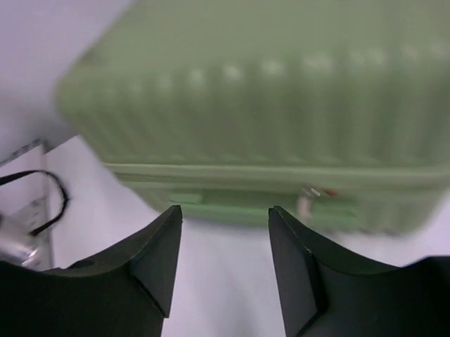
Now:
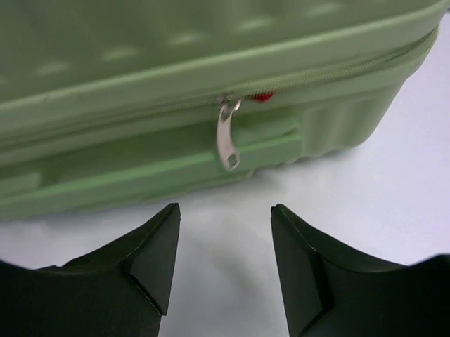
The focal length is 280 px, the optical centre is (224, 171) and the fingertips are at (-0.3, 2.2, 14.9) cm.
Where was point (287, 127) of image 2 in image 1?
[344, 208]
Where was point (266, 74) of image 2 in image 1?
[332, 180]
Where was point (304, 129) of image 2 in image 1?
[361, 213]
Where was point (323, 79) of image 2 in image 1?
[370, 191]
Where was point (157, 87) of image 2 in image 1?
[272, 174]
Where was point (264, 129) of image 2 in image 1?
[332, 206]
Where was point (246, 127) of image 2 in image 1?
[319, 202]
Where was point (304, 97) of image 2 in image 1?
[360, 198]
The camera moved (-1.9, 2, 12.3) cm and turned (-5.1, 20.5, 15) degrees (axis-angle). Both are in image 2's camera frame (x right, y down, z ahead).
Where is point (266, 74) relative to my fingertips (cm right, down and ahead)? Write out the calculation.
Match in image 1: (332, 180)
Lens distortion: small
Without the rotation = (332, 180) rotated by (5.1, -20.5, -15) degrees = (224, 141)
Shift in y = 141 - 74 = 67 px
Pixels from centre = 141 - 171 = -30 px
Depth = (focal length * move down - pixels from centre * move ahead) / shift = (280 * 2 - (-30) * 12.3) / 67 = (560 - (-369)) / 67 = 929 / 67 = 13.9 cm
Right of the camera = (x - centre x) * depth / focal length = (266 - 224) * 13.9 / 280 = 2.1 cm
Down from the camera = (y - centre y) * depth / focal length = (74 - 171) * 13.9 / 280 = -4.8 cm
Offset = (right, down, depth) - fingertips = (2.1, -4.8, 13.9) - (-0.3, 2.2, 14.9) = (2.4, -7.0, -1.0) cm
Between the fingers? no
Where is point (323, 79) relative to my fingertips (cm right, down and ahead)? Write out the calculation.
Match in image 1: (370, 191)
Lens distortion: small
Without the rotation = (370, 191) rotated by (5.1, -20.5, -15) degrees = (257, 143)
Shift in x = 257 - 323 = -66 px
Pixels from centre = 257 - 224 = 33 px
Depth = (focal length * move right - pixels from centre * move ahead) / shift = (280 * (-1.9) - 33 * 12.3) / (-66) = (-532 - 405.9) / (-66) = -937.9 / (-66) = 14.2 cm
Right of the camera = (x - centre x) * depth / focal length = (323 - 224) * 14.2 / 280 = 5.0 cm
Down from the camera = (y - centre y) * depth / focal length = (79 - 171) * 14.2 / 280 = -4.7 cm
Offset = (right, down, depth) - fingertips = (5.0, -4.7, 14.2) - (-0.3, 2.2, 14.9) = (5.3, -6.9, -0.7) cm
Between the fingers? no
